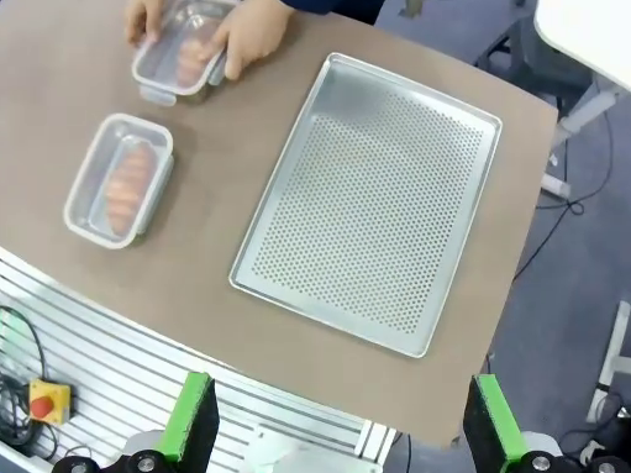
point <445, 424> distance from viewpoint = 617 mm
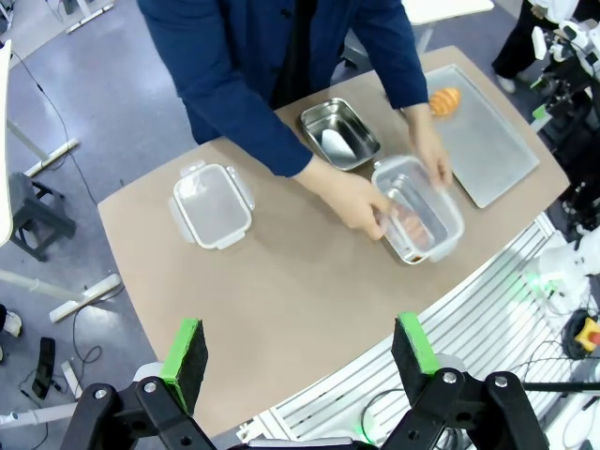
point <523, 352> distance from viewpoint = 775 mm
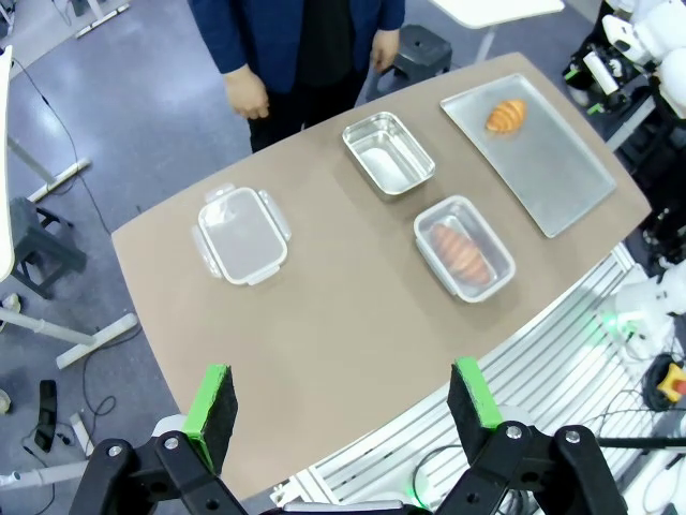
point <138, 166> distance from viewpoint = 1824 mm
